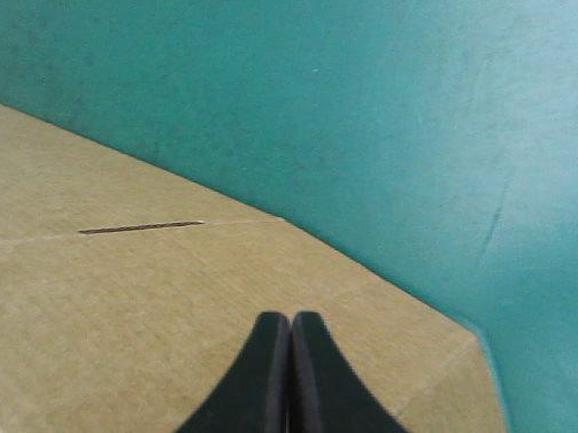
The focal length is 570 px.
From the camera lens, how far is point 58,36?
1.191 ft

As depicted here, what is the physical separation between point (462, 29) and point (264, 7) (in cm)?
10.1

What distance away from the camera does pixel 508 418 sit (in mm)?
236

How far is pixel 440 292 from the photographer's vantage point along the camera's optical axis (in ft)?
0.811

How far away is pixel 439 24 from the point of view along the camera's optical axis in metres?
0.245

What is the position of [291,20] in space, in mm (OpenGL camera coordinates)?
(1, 97, -280)

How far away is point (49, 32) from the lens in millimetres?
367

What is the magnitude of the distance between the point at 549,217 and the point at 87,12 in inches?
11.30

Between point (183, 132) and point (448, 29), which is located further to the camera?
point (183, 132)

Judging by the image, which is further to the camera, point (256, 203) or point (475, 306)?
point (256, 203)

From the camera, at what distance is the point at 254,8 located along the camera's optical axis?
0.290m

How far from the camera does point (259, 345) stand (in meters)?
0.102

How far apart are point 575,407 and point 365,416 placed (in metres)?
0.179

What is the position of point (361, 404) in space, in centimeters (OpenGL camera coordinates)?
(1.1, -2.8, -8.4)

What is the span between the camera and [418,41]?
24.9cm

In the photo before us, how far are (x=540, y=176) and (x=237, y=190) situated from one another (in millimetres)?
145

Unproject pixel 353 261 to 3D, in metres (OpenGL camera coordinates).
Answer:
(0.030, -0.021, -0.265)

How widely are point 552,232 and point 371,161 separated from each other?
81 mm

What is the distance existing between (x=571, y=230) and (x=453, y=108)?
0.222 ft

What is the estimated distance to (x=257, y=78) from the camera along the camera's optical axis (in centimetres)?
29.0

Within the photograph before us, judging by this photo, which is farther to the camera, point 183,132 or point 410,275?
point 183,132
